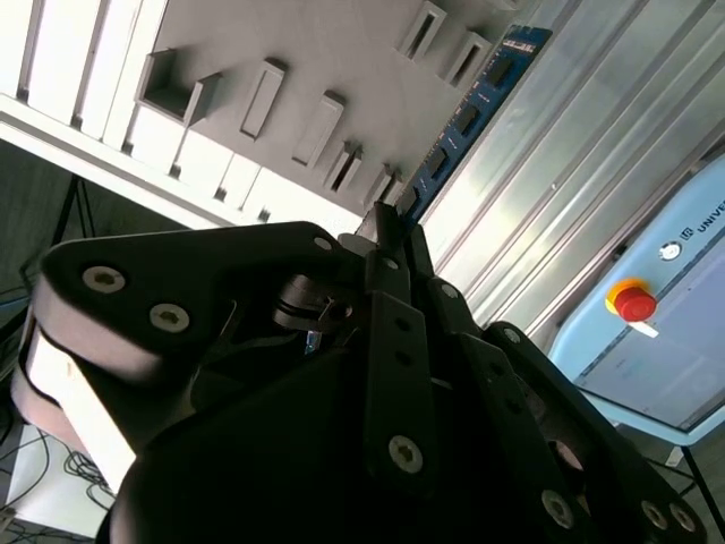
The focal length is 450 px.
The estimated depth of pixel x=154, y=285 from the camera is 7.9cm.
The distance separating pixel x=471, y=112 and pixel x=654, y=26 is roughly 25.8cm.
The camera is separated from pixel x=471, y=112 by 15.2cm.
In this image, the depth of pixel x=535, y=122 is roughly 34.3cm.
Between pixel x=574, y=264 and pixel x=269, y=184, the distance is 27.9cm.
